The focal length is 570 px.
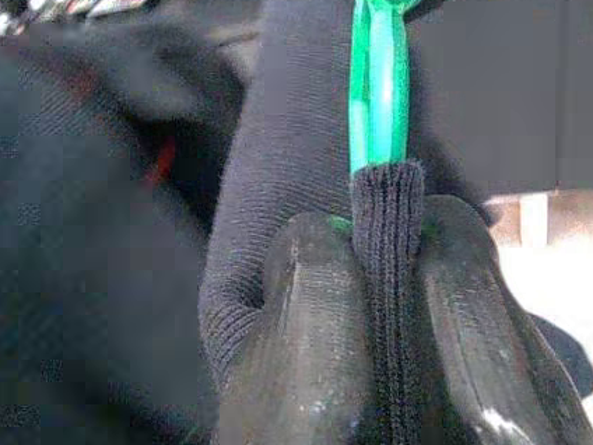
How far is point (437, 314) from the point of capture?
64 millimetres

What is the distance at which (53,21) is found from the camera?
936 millimetres

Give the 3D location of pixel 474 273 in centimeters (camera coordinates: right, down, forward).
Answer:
(2.2, 0.6, 6.9)

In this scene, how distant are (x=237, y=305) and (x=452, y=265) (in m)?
0.042

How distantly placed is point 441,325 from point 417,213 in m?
0.018

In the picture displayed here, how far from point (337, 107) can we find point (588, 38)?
70.6 centimetres

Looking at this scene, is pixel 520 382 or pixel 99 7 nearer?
pixel 520 382

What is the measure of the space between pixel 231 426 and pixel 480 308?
0.030 m

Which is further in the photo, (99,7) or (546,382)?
(99,7)

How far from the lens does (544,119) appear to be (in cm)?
78.4

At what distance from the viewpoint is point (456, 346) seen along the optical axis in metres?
0.060

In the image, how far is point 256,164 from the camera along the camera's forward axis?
4.76 inches

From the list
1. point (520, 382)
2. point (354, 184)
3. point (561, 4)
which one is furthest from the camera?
point (561, 4)

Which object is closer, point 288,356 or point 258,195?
point 288,356

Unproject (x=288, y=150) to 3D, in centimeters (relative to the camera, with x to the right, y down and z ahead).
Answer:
(-0.1, -1.5, 11.8)

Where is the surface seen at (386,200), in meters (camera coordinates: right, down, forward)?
(0.012, -0.003, 0.074)

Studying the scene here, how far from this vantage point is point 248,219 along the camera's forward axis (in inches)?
4.38

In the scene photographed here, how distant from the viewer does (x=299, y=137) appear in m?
0.119

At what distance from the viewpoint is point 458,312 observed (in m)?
0.063

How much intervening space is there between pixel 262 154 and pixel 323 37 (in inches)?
1.42

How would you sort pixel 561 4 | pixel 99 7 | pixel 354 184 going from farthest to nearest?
1. pixel 99 7
2. pixel 561 4
3. pixel 354 184

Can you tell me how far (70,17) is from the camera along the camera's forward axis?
0.936 metres
